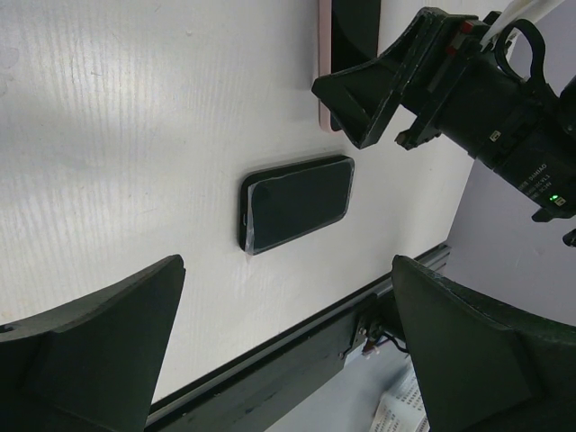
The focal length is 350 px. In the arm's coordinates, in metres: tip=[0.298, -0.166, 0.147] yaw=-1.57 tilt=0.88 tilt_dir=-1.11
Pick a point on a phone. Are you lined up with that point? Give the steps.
Phone: pixel (289, 202)
Spot straight below the gripper: (139, 177)
Gap right in the image ≈ 0.126 m
Gap up in the image ≈ -0.062 m
Image right, in the arm's axes = (cos(yaw), sin(yaw)) = (cos(-1.57), sin(-1.57)) = (0.001, -1.000)
Image up, in the arm's axes = (-sin(yaw), cos(yaw)) = (1.000, 0.001)
Move = gap right × image right + gap up × image up = 0.126 × (0.001, -1.000) + (-0.062) × (1.000, 0.001) = (-0.062, -0.126) m
Goal = tip + move = (0.298, -0.166) + (-0.062, -0.126) = (0.236, -0.292) m
Distance to move = √((-0.062)² + (-0.126)²) = 0.140 m
Lined up (within 0.02 m)? 0.140 ≥ 0.02, so no
